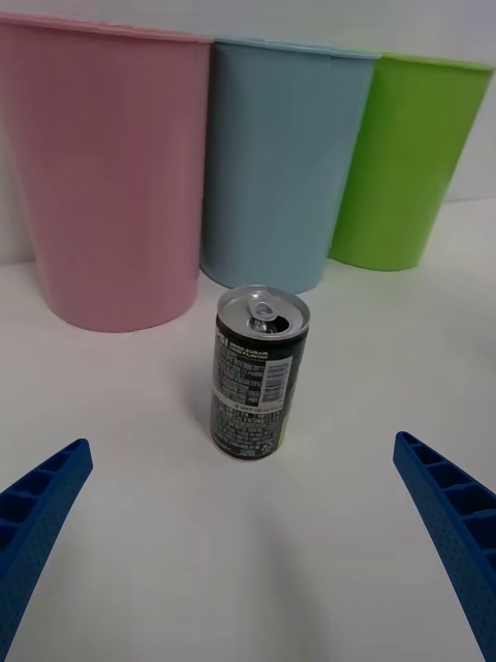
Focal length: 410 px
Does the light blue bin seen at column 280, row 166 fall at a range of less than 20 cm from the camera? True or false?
false
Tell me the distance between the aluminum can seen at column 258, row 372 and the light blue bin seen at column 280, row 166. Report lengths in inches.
8.6 in
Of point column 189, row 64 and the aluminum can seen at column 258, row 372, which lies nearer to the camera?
the aluminum can seen at column 258, row 372
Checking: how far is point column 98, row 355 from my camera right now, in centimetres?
34.4 cm
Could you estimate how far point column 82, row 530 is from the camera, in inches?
8.7 in
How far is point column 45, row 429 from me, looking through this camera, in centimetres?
27.7 cm
